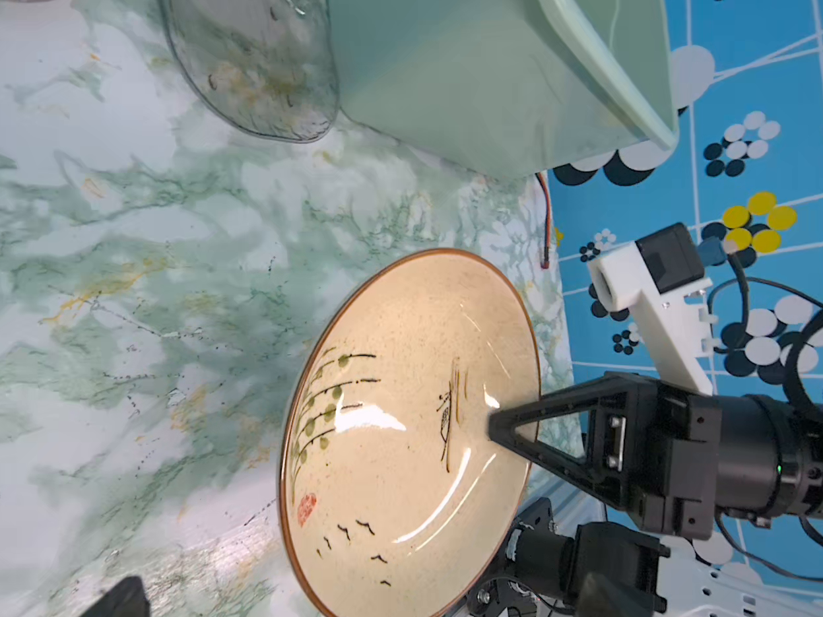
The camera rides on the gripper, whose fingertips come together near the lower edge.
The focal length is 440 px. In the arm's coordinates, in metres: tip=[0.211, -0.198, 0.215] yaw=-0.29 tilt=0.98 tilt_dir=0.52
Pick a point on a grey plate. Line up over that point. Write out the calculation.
Grey plate: at (256, 68)
Where the gripper would land: (81, 503)
Gap right in the picture ≈ 0.088 m
Gap up in the picture ≈ 0.288 m
Picture right, in the arm's axes = (cos(yaw), sin(yaw)) = (cos(-0.29), sin(-0.29)) = (0.958, -0.286)
Picture up, in the arm's axes = (-sin(yaw), cos(yaw)) = (0.286, 0.958)
Move = gap right × picture right + gap up × picture up = 0.088 × (0.958, -0.286) + 0.288 × (0.286, 0.958) = (0.167, 0.251) m
New position = tip + move = (0.211, -0.198) + (0.167, 0.251) = (0.378, 0.053) m
Distance to move = √(0.167² + 0.251²) = 0.301 m
Lined up before moving (within 0.02 m)? 0.301 ≥ 0.02, so no
